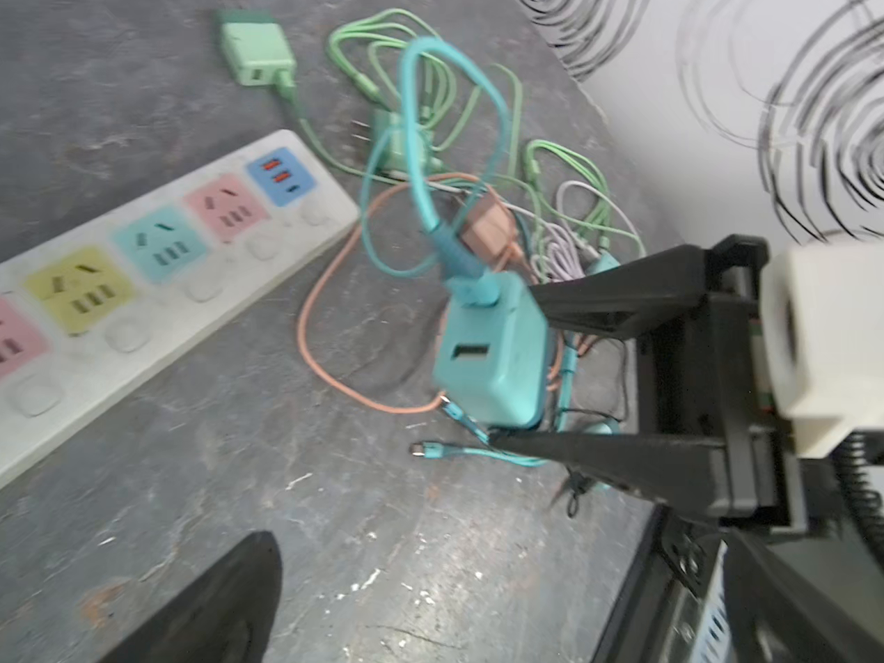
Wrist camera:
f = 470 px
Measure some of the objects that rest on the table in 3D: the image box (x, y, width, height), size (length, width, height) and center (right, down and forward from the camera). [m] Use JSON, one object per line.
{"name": "green charger", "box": [217, 10, 80, 85], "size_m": [0.057, 0.042, 0.027], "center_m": [-0.142, -0.198, 0.362]}

